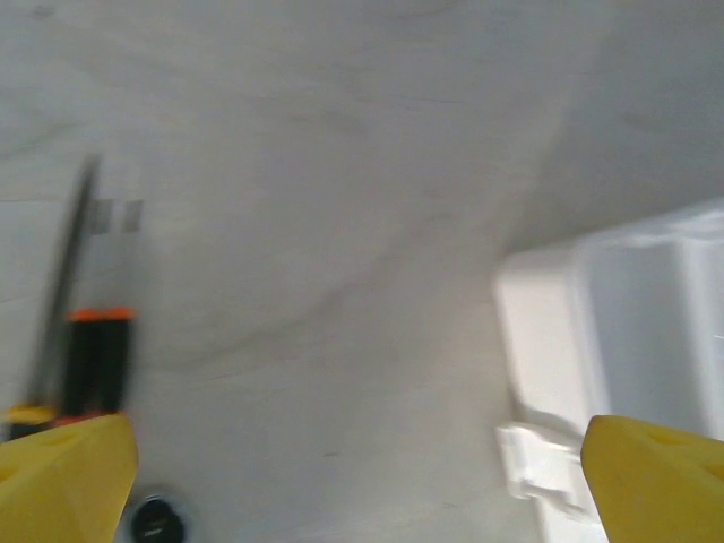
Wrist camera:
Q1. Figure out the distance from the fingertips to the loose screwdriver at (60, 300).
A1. 17.3cm

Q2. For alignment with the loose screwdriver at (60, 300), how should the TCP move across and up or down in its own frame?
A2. left 13.4cm and down 2.6cm

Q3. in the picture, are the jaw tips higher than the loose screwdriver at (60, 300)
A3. no

